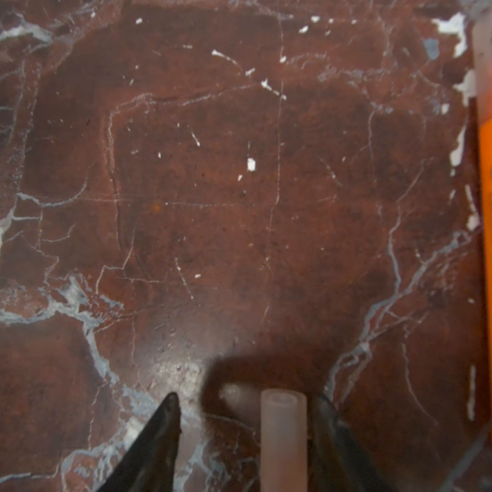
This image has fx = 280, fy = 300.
### Find the left/right offset of the loose pale pen cap at (x=283, y=439) relative to the tips of the gripper.
right by 0.015 m

